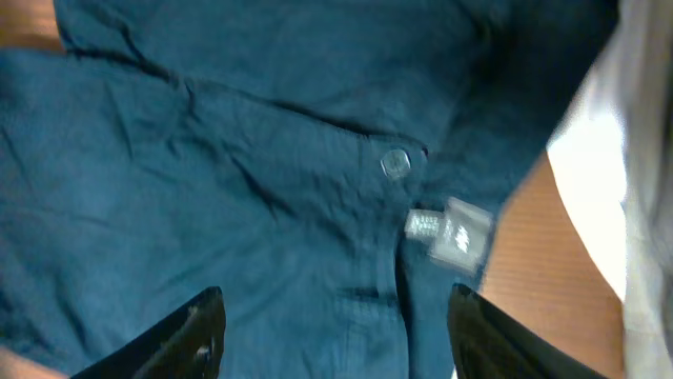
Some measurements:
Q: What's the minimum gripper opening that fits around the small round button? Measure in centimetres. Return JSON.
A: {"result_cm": 1.9}
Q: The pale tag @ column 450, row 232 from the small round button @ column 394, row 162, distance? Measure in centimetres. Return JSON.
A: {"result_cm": 5.8}
